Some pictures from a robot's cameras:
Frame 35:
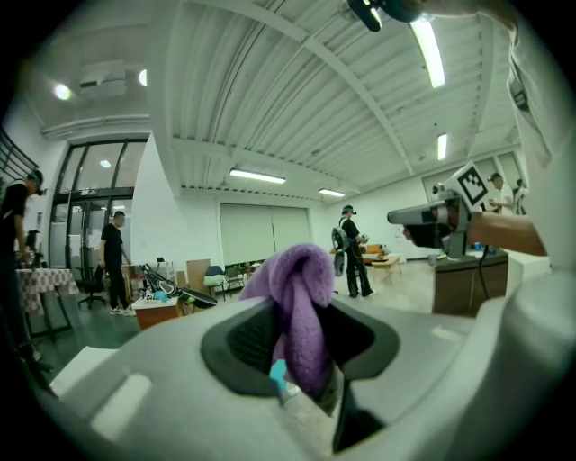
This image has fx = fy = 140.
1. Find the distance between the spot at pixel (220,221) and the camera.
approximately 3.60 m
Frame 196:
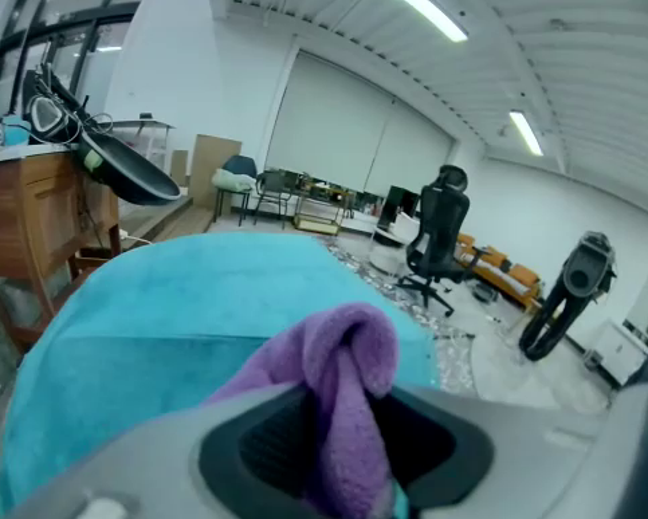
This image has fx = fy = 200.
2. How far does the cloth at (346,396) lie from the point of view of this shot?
approximately 0.07 m
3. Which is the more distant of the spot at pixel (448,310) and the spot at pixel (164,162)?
the spot at pixel (164,162)
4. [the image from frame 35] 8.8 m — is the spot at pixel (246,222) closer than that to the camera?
yes
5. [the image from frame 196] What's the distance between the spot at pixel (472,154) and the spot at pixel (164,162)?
approximately 5.66 m
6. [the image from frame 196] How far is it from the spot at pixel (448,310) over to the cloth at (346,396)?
approximately 2.05 m
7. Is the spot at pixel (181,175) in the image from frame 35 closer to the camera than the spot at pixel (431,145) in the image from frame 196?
yes
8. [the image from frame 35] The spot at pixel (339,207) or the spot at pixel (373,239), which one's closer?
the spot at pixel (373,239)
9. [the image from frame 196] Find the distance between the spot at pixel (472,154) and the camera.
approximately 3.69 m
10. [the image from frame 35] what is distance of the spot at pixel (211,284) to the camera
approximately 2.67 m
